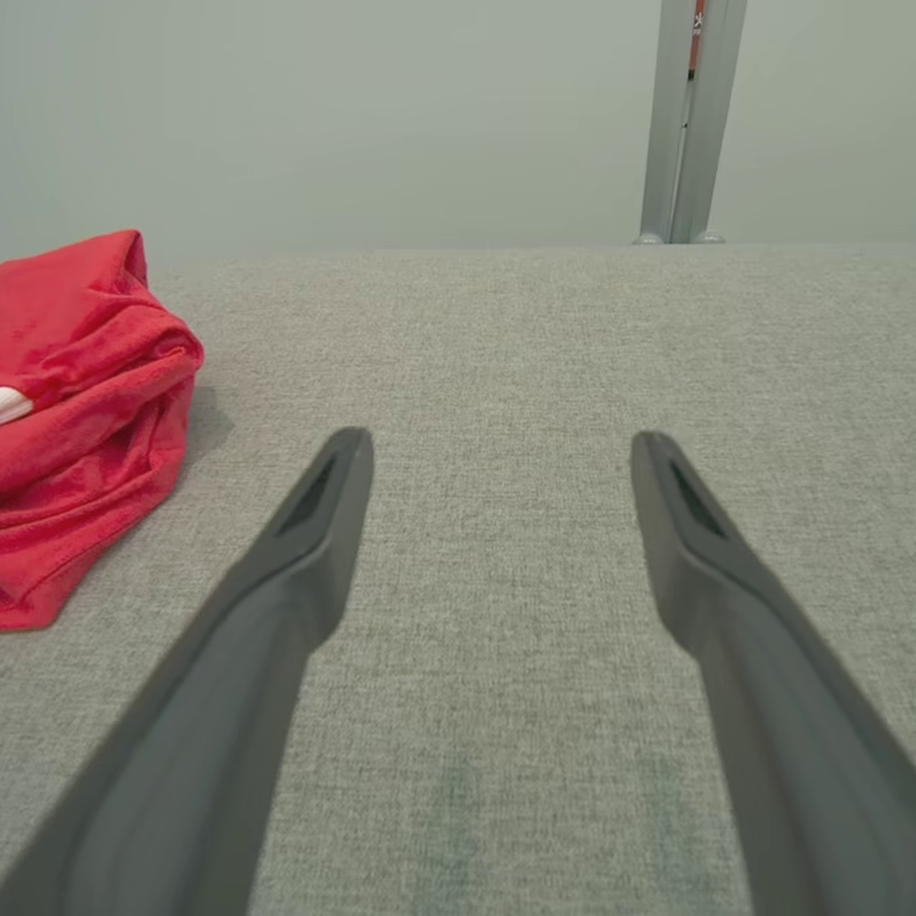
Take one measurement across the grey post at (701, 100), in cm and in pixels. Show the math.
Physical size ≈ 7.4 cm
Edges: (653, 96), (728, 103)
Size in pixels = √((728 − 653)² + (103 − 96)²) = 75 px
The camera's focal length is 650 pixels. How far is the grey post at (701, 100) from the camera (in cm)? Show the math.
Distance from the camera = focal length × physical size ÷ size in pixels = 650 × 7.4 ÷ 75 = 64.1 cm
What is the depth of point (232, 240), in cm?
71.0
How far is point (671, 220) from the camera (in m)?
0.699
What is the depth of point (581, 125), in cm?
64.0
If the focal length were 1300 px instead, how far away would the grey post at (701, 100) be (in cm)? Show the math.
Distance from the camera = focal length × physical size ÷ size in pixels = 1300 × 7.4 ÷ 75 = 128.3 cm
